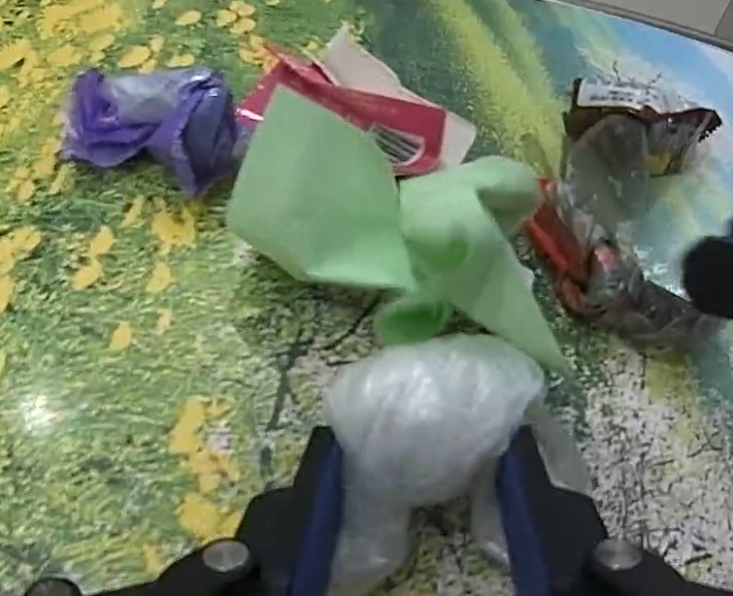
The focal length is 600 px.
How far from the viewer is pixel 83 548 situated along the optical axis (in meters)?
0.11

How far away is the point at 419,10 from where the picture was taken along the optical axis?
0.30m

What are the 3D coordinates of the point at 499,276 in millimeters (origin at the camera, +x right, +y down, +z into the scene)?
(30, -5, 130)

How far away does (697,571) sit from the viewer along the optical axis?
0.13 metres

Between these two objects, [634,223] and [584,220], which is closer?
[584,220]

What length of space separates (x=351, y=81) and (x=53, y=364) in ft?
0.42

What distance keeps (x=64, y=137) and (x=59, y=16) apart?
0.11 metres

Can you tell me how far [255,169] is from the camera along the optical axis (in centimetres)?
14.5

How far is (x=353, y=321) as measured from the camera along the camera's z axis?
164mm

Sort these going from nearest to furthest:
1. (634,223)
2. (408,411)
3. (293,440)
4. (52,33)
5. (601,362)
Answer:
(408,411) → (293,440) → (601,362) → (634,223) → (52,33)

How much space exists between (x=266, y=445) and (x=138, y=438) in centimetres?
3.1

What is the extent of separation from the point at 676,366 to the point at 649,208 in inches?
3.16

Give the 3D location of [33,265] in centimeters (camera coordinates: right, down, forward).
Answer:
(-10.0, -0.9, 15.8)

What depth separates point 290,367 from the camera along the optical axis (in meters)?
0.15

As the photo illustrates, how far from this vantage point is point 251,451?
0.14 meters

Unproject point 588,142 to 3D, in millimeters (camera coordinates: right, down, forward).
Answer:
(74, -52, 185)

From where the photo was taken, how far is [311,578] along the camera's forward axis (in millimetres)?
84

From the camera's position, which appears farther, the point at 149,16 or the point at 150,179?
the point at 149,16

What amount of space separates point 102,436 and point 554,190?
146mm

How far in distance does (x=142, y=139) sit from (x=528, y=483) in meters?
0.16

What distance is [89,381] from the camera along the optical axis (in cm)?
13.9

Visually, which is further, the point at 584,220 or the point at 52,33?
the point at 52,33

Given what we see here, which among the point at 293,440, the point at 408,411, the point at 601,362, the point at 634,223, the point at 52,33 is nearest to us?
the point at 408,411
